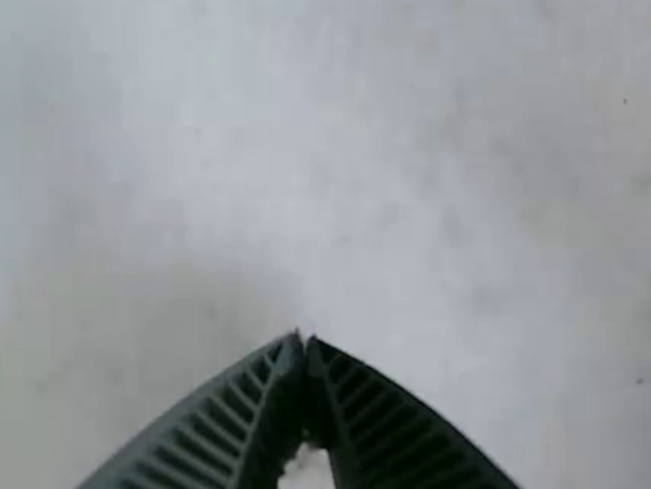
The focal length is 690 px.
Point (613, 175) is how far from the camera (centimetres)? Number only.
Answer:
15.6
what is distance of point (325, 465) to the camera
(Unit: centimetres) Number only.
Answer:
15.7
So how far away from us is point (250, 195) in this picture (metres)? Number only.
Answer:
0.173
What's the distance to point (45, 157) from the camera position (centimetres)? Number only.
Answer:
18.7
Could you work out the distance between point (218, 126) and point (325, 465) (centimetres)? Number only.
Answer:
8.7
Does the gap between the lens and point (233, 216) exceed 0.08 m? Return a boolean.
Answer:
true
